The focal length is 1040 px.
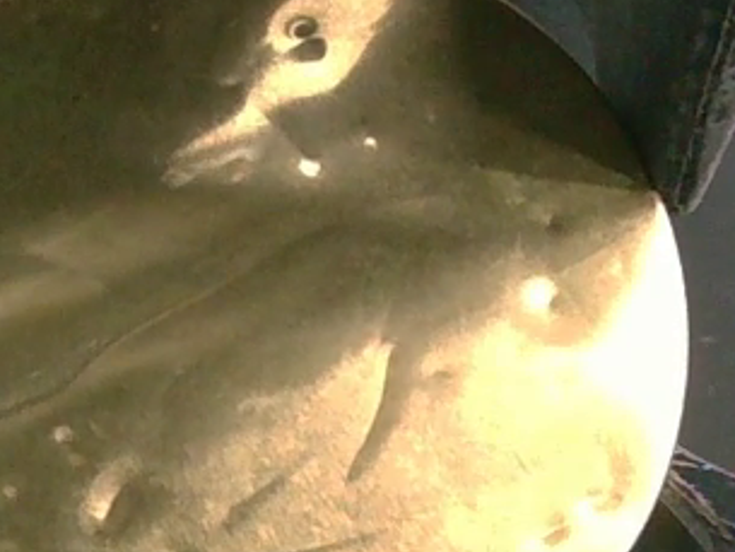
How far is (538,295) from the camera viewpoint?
0.328ft

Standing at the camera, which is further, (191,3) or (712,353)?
(712,353)

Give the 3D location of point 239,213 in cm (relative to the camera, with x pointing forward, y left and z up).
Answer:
(9.9, 1.3, 0.6)

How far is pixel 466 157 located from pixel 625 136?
0.055 feet

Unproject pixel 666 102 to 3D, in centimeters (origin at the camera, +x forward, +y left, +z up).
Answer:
(9.9, -2.8, 1.6)

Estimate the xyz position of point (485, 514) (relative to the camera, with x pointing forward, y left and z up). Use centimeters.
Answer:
(9.2, -1.0, -2.1)

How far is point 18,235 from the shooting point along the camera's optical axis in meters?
0.096

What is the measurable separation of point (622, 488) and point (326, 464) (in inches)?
1.04

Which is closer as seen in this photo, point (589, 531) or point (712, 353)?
point (589, 531)

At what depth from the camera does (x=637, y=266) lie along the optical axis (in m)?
0.102

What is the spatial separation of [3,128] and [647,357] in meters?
0.066

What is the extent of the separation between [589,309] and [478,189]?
0.052 feet

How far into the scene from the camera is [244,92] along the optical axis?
0.344ft

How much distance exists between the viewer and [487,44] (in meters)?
0.110

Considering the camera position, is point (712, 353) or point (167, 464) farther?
point (712, 353)

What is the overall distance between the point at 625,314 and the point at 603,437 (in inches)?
0.48

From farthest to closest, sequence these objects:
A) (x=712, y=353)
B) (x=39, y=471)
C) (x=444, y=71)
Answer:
(x=712, y=353) > (x=444, y=71) > (x=39, y=471)

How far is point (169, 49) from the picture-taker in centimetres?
10.6

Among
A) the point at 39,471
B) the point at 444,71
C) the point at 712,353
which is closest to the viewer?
the point at 39,471

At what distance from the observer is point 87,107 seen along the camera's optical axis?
102 mm

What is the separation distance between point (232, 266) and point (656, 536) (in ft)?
0.148

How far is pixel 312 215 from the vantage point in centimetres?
10.0

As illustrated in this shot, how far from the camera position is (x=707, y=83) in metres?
0.094
